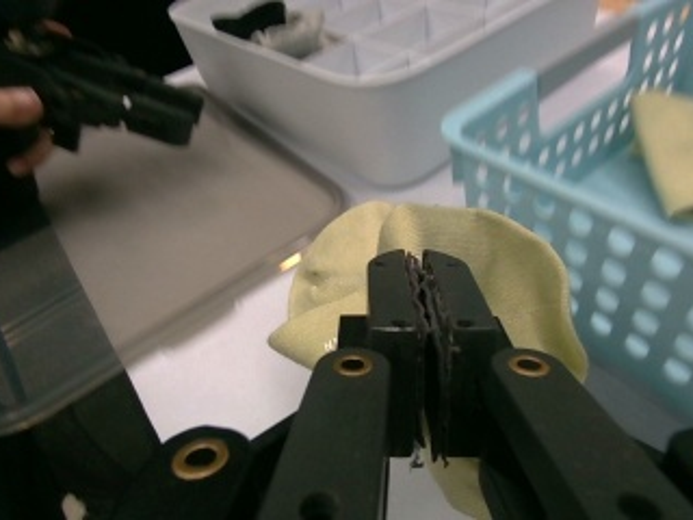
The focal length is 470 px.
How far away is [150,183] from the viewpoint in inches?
14.64

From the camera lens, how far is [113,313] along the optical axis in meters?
0.275

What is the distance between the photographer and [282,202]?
1.039 feet

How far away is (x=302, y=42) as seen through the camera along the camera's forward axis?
13.50 inches

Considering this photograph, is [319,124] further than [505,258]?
Yes

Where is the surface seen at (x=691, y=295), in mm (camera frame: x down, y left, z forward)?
(11, -104, 135)

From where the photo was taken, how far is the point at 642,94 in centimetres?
25.1

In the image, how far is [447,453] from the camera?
0.077m

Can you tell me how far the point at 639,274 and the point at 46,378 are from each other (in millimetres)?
274

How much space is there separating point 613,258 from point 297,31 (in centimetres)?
28.5

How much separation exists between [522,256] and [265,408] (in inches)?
5.47

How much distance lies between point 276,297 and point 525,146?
0.493 feet

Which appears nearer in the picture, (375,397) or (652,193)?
(375,397)

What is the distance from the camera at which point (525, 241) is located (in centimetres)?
12.1

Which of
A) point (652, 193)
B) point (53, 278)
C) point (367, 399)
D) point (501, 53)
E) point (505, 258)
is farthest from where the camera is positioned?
point (53, 278)

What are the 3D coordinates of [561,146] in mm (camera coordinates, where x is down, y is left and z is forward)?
(-60, -114, 242)

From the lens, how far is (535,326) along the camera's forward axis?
124mm
